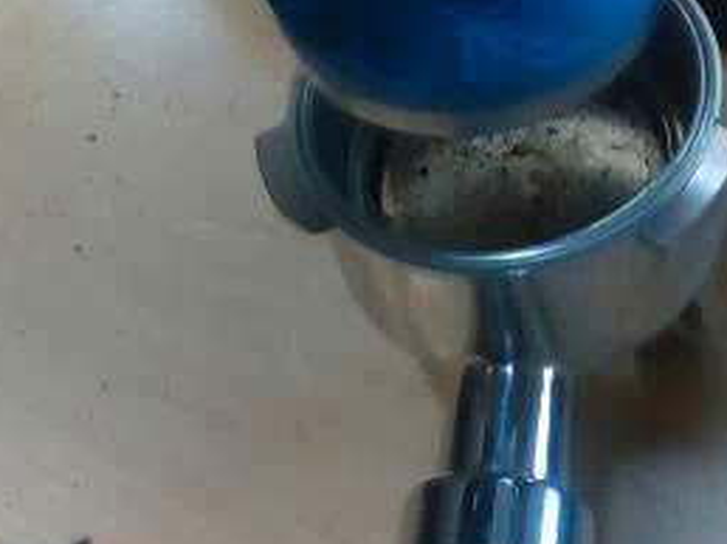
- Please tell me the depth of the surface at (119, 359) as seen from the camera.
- Approximately 29.9 centimetres
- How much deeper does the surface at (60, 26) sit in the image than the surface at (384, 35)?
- Approximately 16.2 centimetres
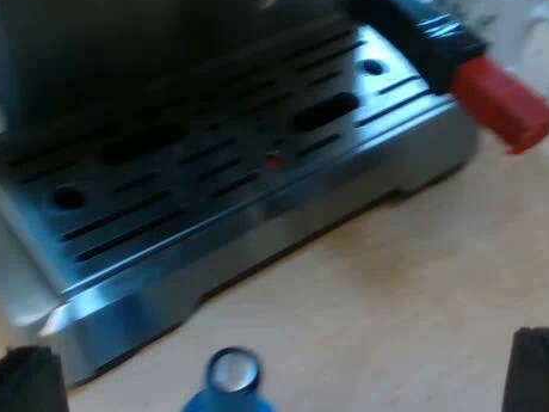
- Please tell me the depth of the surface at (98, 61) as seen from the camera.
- Approximately 41.8 centimetres
